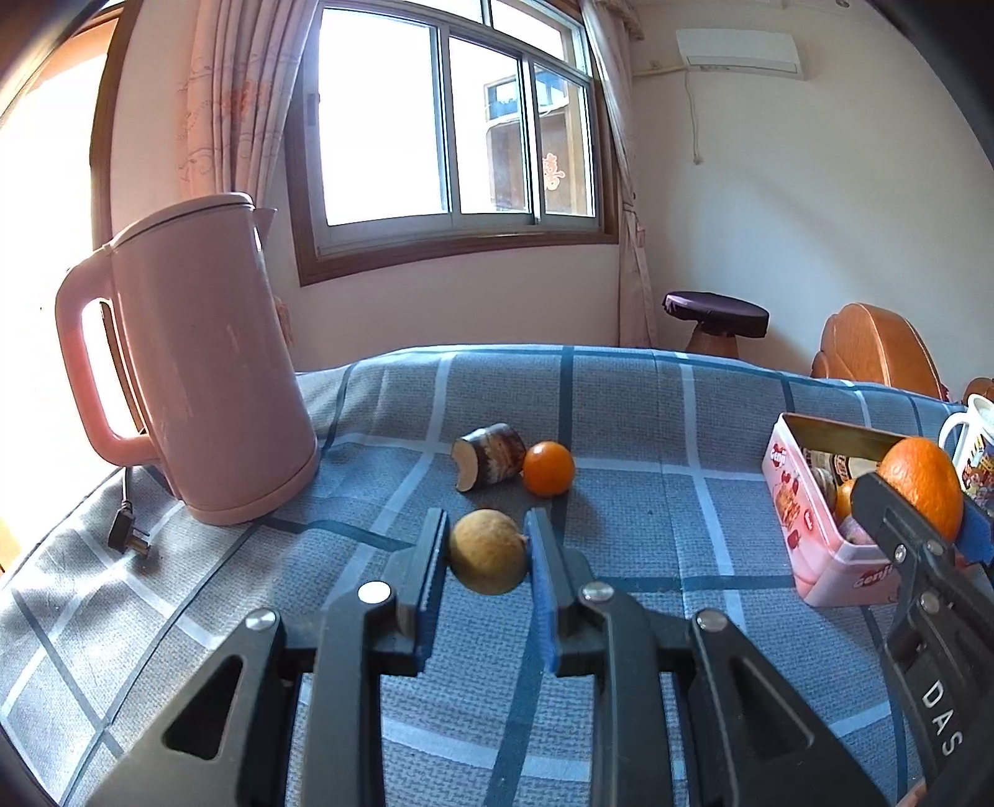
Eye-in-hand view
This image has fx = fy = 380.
What's the actual width across the orange near (550, 469)?
About 3.4 cm across.
Estimate the distance that separates the orange near (550, 469) and the kettle near (184, 284).
About 26.7 cm, straight-line.
